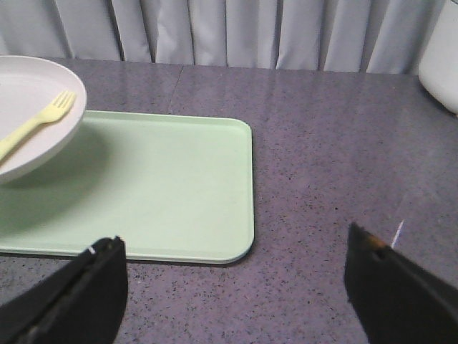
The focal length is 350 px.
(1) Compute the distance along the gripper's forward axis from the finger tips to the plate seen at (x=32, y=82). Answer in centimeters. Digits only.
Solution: 35.9
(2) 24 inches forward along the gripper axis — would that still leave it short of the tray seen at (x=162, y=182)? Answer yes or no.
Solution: No
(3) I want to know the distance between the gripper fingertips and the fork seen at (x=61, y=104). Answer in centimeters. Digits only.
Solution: 38.1
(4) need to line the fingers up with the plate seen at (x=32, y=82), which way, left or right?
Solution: left
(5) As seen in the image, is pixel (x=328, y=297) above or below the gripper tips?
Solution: Below
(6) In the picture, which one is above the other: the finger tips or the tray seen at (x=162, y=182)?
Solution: The tray seen at (x=162, y=182)
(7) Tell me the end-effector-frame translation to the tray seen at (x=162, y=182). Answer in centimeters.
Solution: 8.4 to the left, then 10.2 down, then 29.8 forward
